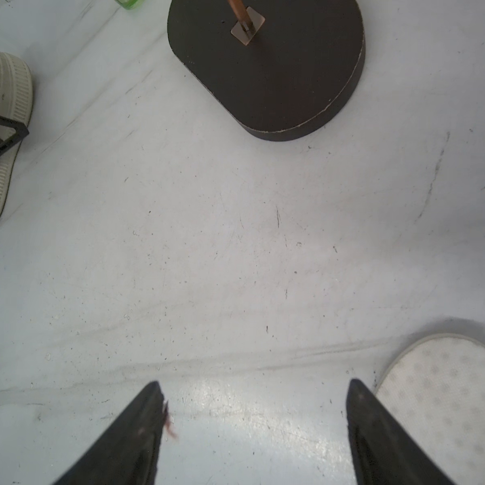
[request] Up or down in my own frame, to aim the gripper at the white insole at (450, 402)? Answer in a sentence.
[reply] In the gripper frame, the vertical direction toward the white insole at (450, 402) is down.
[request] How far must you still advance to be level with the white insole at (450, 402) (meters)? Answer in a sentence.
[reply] The axial distance from the jaws to the white insole at (450, 402) is 0.048 meters.
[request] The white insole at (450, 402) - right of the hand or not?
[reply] Yes.
